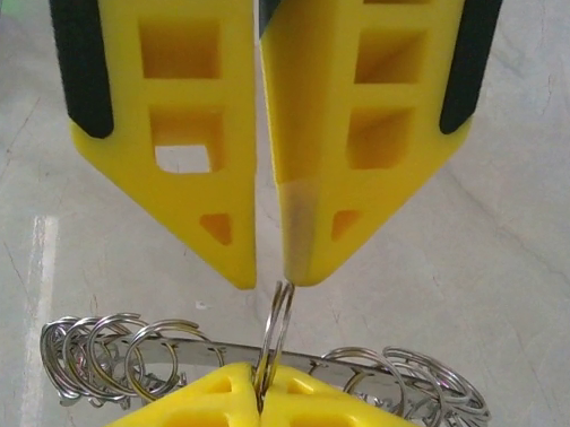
The z-distance from the camera to the point at (x=34, y=19) is 0.376 m.
The z-distance from the camera to the point at (x=551, y=121) is 0.406 m.
The z-distance from the camera to the point at (x=553, y=418) is 0.299 m.
